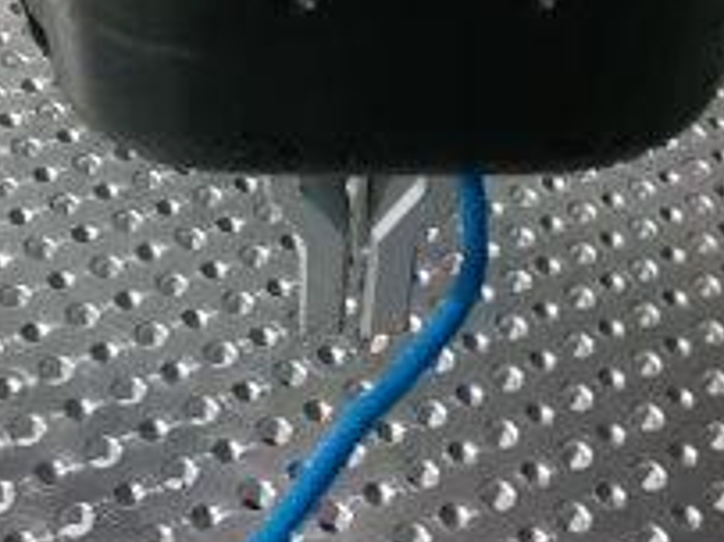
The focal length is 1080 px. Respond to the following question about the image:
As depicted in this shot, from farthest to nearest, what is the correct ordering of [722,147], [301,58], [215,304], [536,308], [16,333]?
1. [722,147]
2. [536,308]
3. [215,304]
4. [16,333]
5. [301,58]

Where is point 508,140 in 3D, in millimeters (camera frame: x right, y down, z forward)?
(12, -11, 93)

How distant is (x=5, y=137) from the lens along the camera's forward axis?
1.116 feet

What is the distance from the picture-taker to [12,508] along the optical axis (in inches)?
10.05

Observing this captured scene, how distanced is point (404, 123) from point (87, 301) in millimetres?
228

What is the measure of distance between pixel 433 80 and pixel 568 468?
22.8 cm

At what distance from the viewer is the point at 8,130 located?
0.34 metres

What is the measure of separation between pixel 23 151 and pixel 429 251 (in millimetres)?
134

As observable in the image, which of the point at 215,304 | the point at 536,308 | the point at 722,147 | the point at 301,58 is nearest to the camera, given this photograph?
the point at 301,58

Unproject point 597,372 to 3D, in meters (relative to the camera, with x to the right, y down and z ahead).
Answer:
(0.069, 0.030, 0.327)

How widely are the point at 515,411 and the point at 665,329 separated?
6.4 cm

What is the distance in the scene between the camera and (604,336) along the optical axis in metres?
0.34

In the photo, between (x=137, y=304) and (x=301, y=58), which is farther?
(x=137, y=304)

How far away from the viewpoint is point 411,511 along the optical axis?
0.915 feet

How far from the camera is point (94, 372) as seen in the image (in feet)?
0.94

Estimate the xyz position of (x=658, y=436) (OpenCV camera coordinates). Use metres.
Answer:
(0.082, 0.046, 0.314)

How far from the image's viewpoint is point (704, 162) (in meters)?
0.41

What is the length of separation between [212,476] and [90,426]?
0.112 feet

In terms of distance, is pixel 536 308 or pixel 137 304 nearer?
pixel 137 304

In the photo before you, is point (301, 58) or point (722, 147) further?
point (722, 147)

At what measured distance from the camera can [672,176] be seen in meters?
0.40

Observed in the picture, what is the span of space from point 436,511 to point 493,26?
0.21m

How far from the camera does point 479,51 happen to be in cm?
8.5
